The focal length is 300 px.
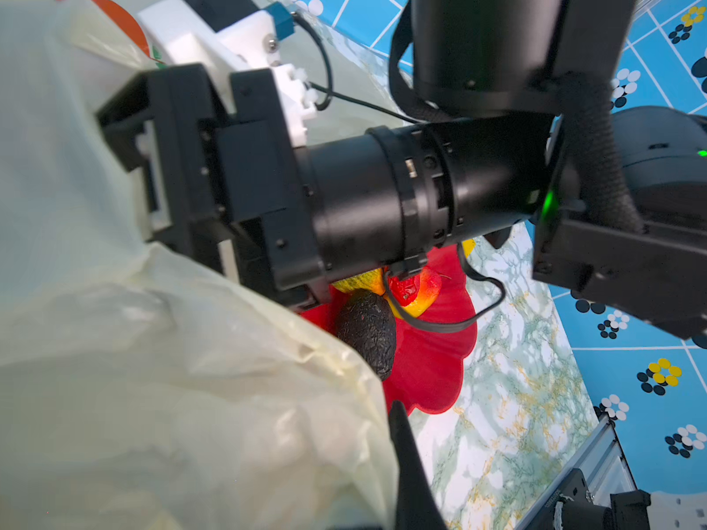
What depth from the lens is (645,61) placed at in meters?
0.519

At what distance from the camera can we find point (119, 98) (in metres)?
0.085

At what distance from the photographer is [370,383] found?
0.077 meters

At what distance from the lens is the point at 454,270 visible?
38.0 centimetres

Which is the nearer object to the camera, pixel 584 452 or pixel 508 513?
pixel 508 513

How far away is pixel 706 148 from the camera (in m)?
0.076

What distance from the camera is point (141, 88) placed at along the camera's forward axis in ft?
0.282

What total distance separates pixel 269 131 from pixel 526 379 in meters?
0.540

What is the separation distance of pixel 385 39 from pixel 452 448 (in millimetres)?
641

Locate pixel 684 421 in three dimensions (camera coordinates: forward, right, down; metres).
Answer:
(0.499, 0.611, 0.273)

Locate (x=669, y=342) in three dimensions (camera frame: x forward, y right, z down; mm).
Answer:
(511, 605, 141)

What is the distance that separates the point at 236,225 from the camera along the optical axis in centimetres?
8.2

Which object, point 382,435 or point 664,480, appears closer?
point 382,435

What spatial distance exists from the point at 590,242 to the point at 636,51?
0.795 m

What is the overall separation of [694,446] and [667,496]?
323 millimetres

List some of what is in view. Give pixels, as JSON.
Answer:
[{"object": "draped film", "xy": [127, 367]}]

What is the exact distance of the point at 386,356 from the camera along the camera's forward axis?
0.888 ft

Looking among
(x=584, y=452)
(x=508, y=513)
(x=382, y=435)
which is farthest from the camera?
(x=584, y=452)
